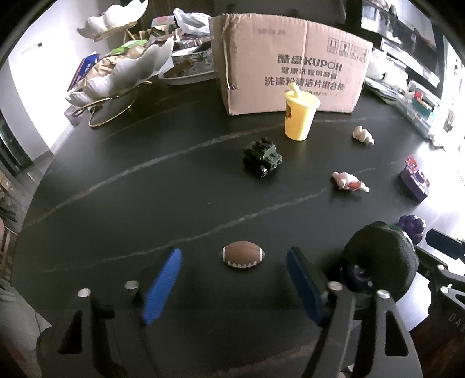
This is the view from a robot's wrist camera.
<question>In Hebrew reading order, which of the white figurine seen at (362, 135) or the green toy truck seen at (263, 157) would be read last?</question>
<answer>The green toy truck</answer>
<question>Which piece, left or right, would the white figurine seen at (362, 135) land in if the picture were sliced top to bottom at a point between the small brown toy football seen at (243, 256) and the white figurine seen at (362, 135)?</question>
<answer>Right</answer>
